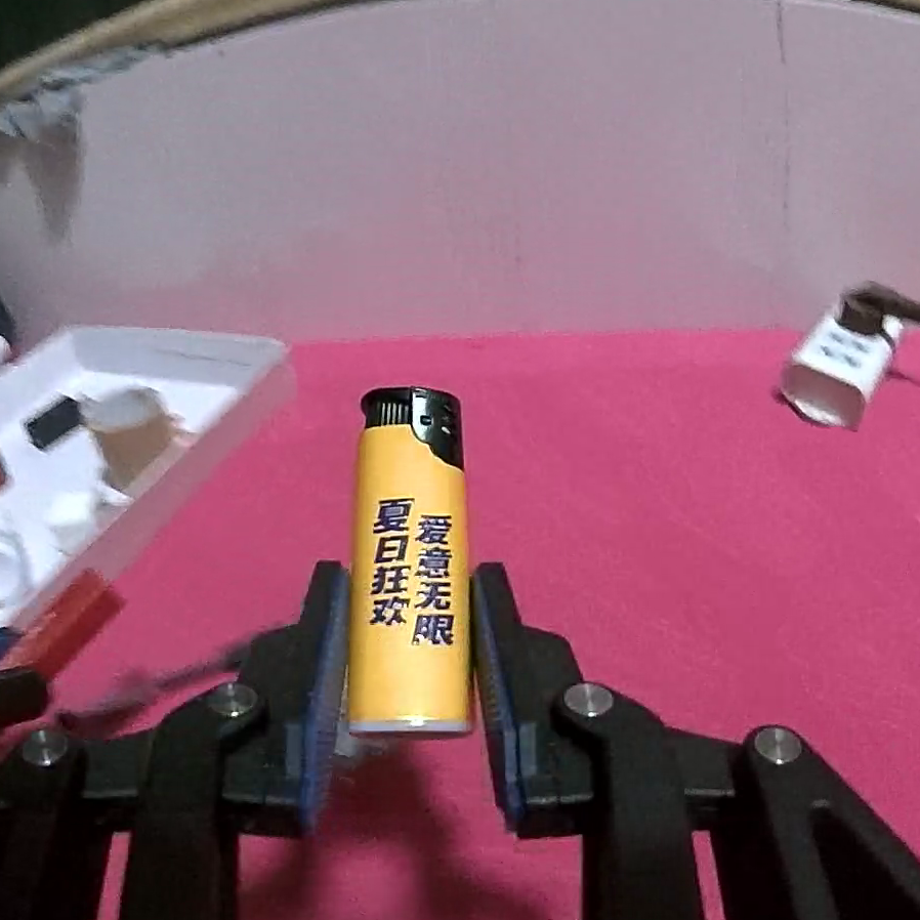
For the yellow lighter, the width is 2 cm.
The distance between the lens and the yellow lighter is 11 cm.
